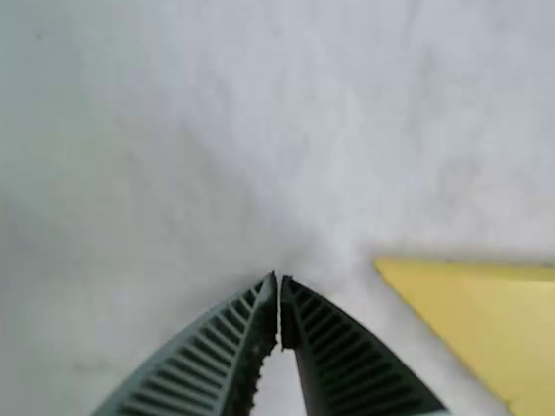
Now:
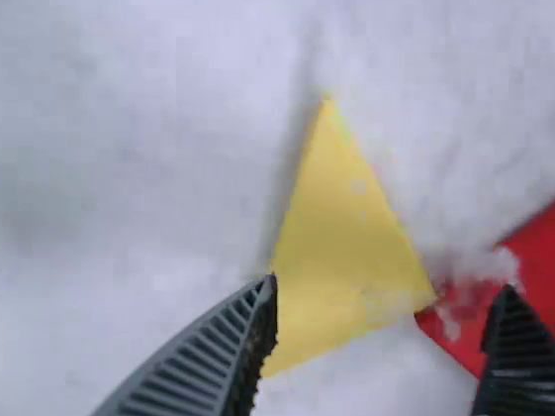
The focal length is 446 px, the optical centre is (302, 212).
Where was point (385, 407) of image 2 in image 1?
out of view
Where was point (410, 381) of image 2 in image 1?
out of view
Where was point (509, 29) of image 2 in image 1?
out of view
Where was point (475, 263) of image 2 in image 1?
out of view
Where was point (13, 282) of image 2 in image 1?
hidden
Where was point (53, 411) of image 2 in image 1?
out of view
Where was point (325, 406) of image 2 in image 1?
out of view
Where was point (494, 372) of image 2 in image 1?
on the gripper
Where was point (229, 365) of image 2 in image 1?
on the gripper
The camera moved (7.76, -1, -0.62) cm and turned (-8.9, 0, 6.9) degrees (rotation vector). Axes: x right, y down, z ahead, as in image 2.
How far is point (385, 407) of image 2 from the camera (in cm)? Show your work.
Same point in image 1: out of view, so can't triangulate
Depth by eye ≈ 15.3 cm
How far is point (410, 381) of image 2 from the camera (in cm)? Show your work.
Same point in image 1: out of view, so can't triangulate
Depth by eye ≈ 14.8 cm
